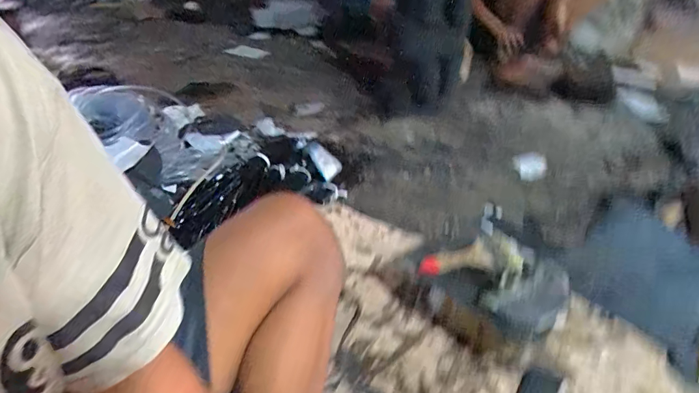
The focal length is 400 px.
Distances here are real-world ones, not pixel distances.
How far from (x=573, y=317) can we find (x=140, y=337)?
0.712m

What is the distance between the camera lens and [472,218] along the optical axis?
1052 millimetres

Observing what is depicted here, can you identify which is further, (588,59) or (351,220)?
(588,59)

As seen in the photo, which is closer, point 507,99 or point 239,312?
point 239,312

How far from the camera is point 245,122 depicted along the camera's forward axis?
135.5cm

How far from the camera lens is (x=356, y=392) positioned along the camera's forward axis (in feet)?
1.951

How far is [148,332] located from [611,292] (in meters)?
0.787

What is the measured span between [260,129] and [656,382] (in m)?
1.156

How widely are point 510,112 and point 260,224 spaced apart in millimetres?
1429

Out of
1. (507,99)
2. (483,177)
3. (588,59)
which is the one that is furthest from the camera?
(588,59)

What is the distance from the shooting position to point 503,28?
5.391 feet

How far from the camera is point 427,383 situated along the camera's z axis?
1.990ft

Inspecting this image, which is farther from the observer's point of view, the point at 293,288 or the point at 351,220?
the point at 351,220

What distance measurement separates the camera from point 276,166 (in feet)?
3.242

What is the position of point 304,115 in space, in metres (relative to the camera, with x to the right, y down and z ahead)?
(-0.172, -0.312, 1.531)

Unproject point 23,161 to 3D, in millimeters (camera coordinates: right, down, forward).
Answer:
(-146, -16, 179)

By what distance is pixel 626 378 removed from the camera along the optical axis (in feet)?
2.094

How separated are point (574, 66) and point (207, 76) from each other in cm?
170.8

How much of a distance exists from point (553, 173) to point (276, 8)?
5.530 ft

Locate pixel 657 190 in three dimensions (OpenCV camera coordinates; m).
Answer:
(0.812, -0.016, 1.049)

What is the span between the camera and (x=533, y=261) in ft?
2.247

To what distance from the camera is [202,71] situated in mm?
1726

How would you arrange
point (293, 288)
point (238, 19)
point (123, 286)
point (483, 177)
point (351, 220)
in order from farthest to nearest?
point (238, 19) → point (483, 177) → point (351, 220) → point (293, 288) → point (123, 286)
